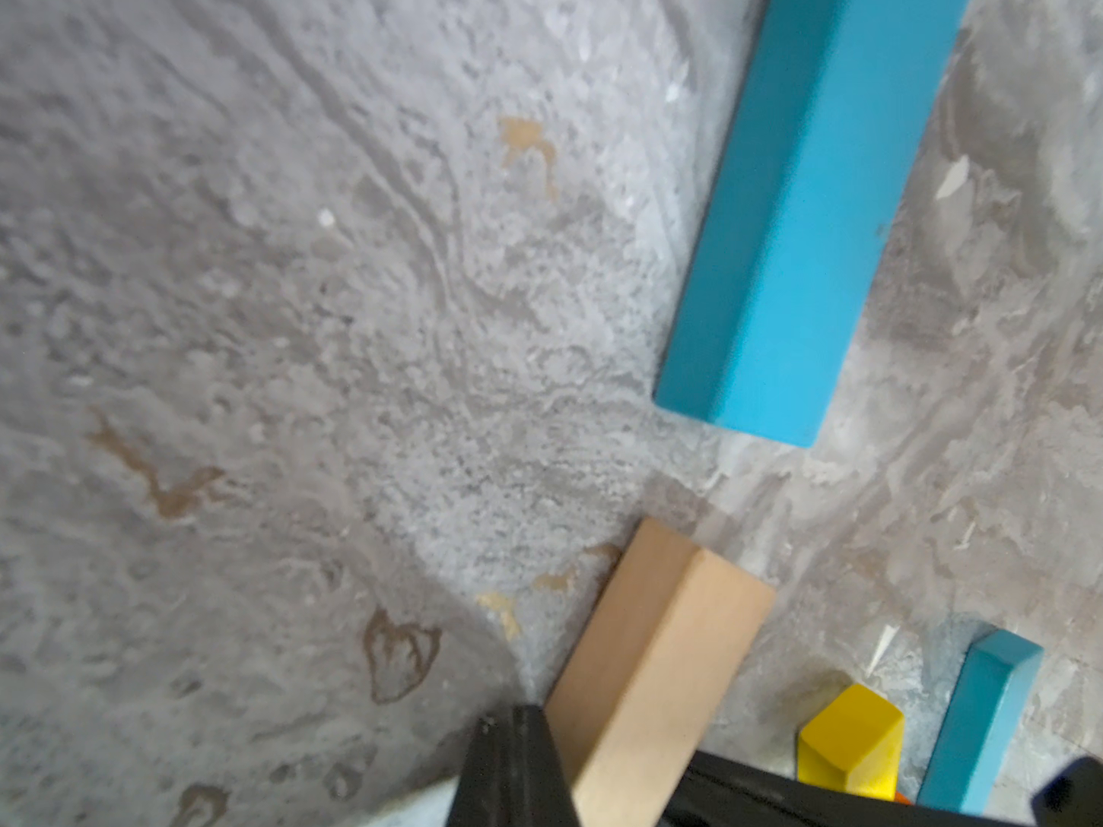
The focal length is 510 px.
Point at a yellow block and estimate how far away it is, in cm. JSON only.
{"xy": [850, 741], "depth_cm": 15.0}
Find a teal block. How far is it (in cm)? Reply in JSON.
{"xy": [855, 44], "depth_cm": 7.3}
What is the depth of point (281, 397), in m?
0.06
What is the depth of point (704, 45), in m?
0.08
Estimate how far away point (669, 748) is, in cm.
9.4
